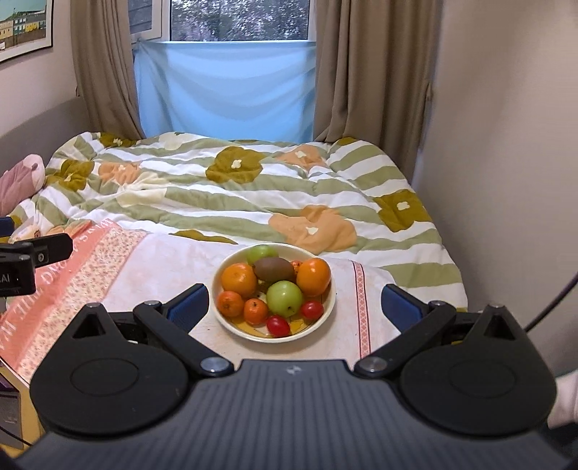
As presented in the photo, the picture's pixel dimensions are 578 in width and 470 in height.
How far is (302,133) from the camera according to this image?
160.6cm

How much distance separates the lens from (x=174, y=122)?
5.123 feet

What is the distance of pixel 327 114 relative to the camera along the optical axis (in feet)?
4.34

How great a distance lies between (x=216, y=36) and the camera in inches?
50.29

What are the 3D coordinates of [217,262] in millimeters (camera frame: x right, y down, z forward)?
(-140, 75, 494)

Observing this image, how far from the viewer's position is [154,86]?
1.41 meters

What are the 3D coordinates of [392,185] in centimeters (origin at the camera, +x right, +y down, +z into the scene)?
(41.8, -15.3, 106.4)

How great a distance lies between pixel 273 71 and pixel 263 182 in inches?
32.34

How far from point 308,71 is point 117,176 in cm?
116.3

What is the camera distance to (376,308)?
0.42 m

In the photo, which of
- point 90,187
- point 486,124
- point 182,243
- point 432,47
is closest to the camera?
point 182,243

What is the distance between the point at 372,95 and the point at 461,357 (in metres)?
1.37

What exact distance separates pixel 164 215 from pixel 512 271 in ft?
4.01

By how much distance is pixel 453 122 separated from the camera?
40.32 inches

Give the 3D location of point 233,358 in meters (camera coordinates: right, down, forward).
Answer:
(-0.084, 0.193, 0.345)

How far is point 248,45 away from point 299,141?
68.3cm

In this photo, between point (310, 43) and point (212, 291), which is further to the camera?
point (310, 43)

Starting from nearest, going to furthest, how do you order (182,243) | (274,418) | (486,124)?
(274,418) → (182,243) → (486,124)

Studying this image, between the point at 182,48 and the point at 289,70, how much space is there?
675mm

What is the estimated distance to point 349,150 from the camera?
122.7 cm

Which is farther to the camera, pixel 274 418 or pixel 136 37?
pixel 136 37

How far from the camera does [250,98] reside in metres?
1.48

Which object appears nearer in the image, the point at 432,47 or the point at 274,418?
the point at 274,418
